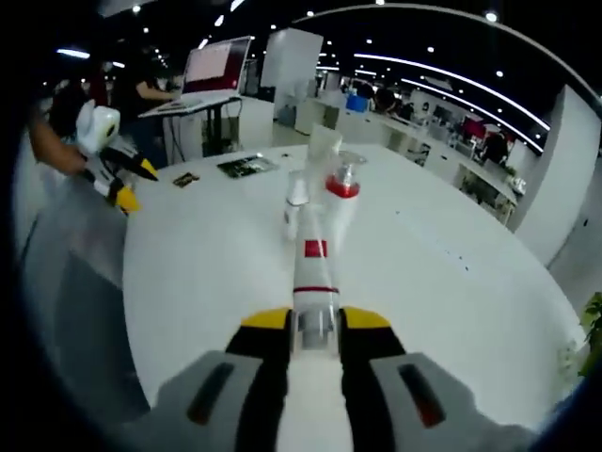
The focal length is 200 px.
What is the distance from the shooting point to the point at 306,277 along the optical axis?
0.396ft

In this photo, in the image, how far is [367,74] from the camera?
4.518 metres

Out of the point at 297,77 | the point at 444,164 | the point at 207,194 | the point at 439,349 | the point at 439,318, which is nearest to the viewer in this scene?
the point at 439,349

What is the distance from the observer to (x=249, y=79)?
4.254m

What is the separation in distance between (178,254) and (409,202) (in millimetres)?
587

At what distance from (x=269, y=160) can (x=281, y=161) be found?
1.53 inches

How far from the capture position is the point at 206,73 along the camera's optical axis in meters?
0.540

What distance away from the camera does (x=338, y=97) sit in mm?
3169

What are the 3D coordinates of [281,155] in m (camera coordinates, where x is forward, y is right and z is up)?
(0.638, -0.111, 0.221)

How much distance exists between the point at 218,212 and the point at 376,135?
2.703m

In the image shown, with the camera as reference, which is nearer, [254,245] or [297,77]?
[254,245]

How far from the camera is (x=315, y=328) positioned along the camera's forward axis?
0.316ft

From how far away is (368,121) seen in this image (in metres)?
2.526

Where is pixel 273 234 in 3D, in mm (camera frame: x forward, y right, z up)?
(342, -73, -24)

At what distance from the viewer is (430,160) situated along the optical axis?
1905 mm

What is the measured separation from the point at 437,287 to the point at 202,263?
0.408m

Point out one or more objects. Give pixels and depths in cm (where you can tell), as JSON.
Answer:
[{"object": "bottle", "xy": [313, 274], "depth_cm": 12.1}, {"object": "group", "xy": [324, 202]}]

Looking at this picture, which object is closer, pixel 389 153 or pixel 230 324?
pixel 230 324
